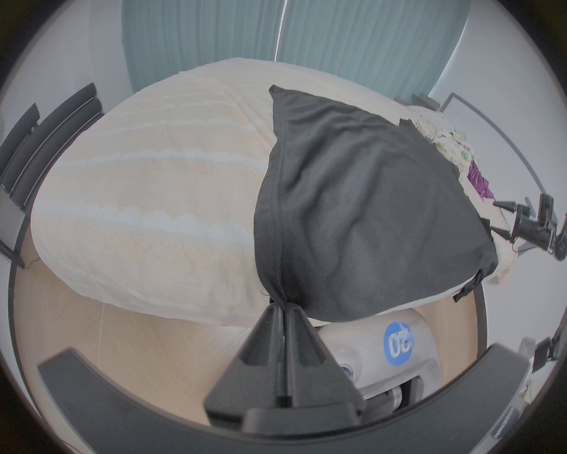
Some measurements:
In this image, the depth of the spot at pixel x=156, y=212 is roughly 0.098 meters.
Out of the spot at pixel x=278, y=304 and the spot at pixel x=391, y=136, the one further from the camera is the spot at pixel x=391, y=136.
The depth of the spot at pixel x=405, y=192 is 0.162 meters.
The spot at pixel x=397, y=213 has a depth from the camera of 0.141 meters.
Measured from the camera, the closer of the spot at pixel x=224, y=110 and the spot at pixel x=221, y=151 is the spot at pixel x=221, y=151.
